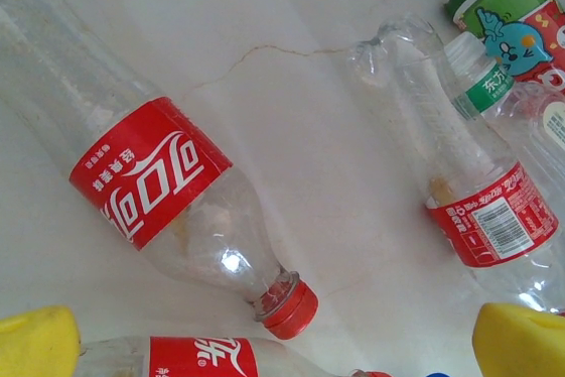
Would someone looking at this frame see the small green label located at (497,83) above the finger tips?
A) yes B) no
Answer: A)
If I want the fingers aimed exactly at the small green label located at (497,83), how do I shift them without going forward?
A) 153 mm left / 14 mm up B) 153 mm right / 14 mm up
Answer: B)
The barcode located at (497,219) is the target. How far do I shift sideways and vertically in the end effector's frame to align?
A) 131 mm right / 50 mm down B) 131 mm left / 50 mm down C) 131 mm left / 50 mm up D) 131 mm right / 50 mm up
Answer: A)
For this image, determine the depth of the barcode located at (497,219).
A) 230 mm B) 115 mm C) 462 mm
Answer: A)
